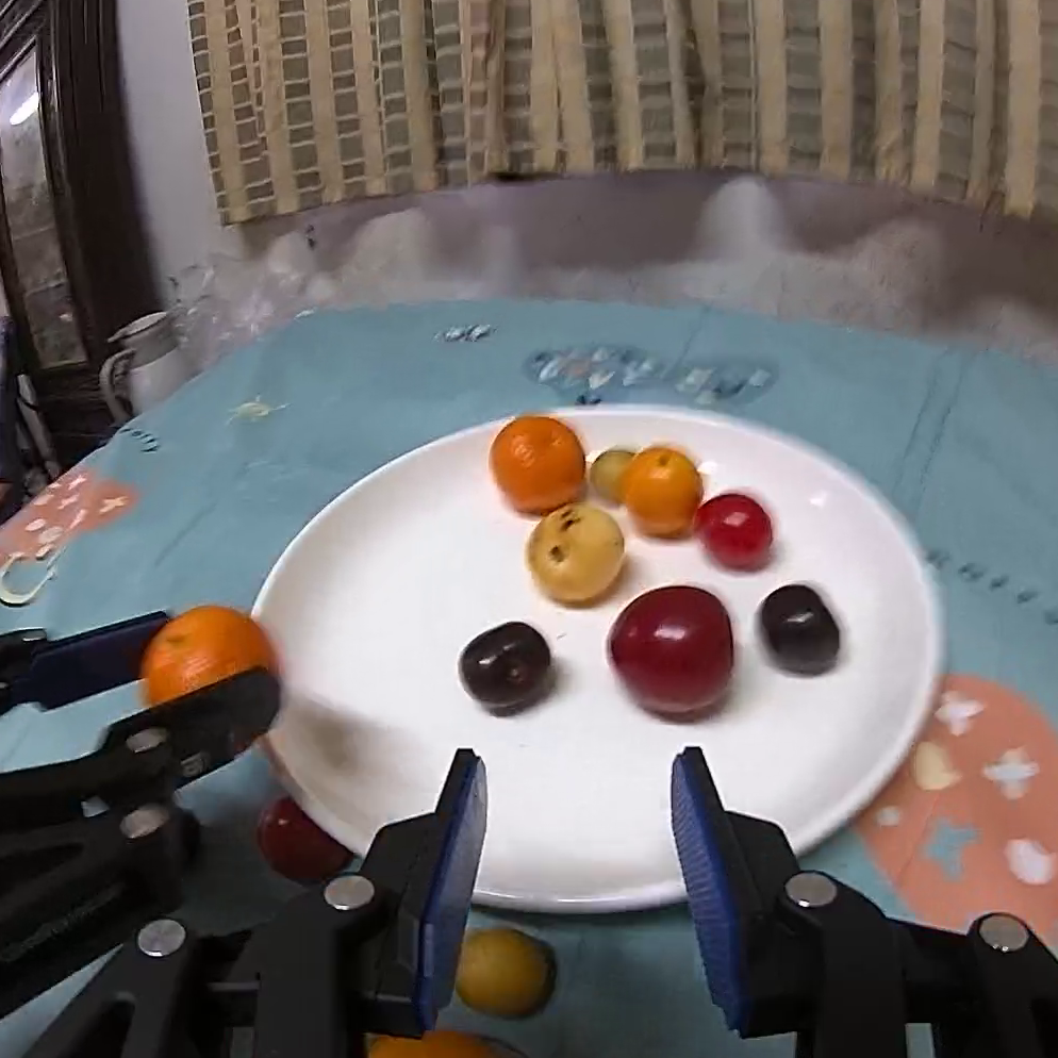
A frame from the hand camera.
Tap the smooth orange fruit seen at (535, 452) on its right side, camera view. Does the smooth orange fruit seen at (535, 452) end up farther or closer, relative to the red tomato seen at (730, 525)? Farther.
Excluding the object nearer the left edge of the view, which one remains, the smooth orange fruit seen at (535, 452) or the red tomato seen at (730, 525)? The red tomato.
